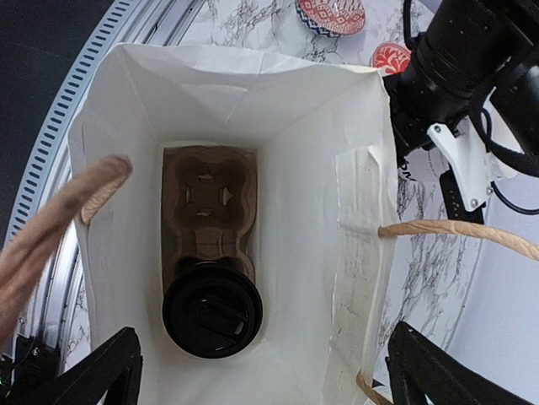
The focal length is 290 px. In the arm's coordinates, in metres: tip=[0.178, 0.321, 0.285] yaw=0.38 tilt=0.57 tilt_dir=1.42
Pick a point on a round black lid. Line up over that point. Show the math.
Round black lid: at (212, 304)
Spot straight below the gripper: (208, 267)
Error right in the picture ≈ 0.001 m
Error up in the picture ≈ -0.032 m
Picture right, in the arm's axes = (cos(yaw), sin(yaw)) = (cos(0.38), sin(0.38)) = (0.929, 0.371)
Picture up, in the arm's axes = (-sin(yaw), cos(yaw)) = (-0.371, 0.929)
Move = error right × picture right + error up × picture up = 0.001 × (0.929, 0.371) + (-0.032) × (-0.371, 0.929) = (0.013, -0.029) m
New position = tip + move = (0.178, 0.321) + (0.013, -0.029) = (0.191, 0.292) m
Distance to move = √(0.013² + (-0.029)²) = 0.032 m
Lined up before moving (within 0.02 m)? 0.032 ≥ 0.02, so no
